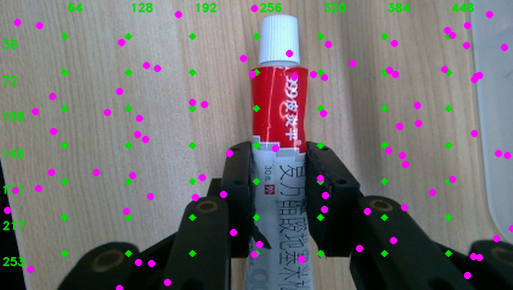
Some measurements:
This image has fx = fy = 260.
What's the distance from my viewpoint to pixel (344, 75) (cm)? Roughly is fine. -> ~11 centimetres
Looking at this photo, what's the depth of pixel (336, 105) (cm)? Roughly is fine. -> ~11 centimetres
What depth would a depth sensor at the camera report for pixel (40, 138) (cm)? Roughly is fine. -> ~11 centimetres
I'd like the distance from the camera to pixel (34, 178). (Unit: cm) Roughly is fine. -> ~11 centimetres
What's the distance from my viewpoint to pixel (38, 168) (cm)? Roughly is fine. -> ~11 centimetres
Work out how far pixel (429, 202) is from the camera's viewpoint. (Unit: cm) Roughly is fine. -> ~11 centimetres
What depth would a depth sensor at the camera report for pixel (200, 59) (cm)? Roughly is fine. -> ~11 centimetres
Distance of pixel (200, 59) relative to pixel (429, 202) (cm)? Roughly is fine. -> ~11 centimetres
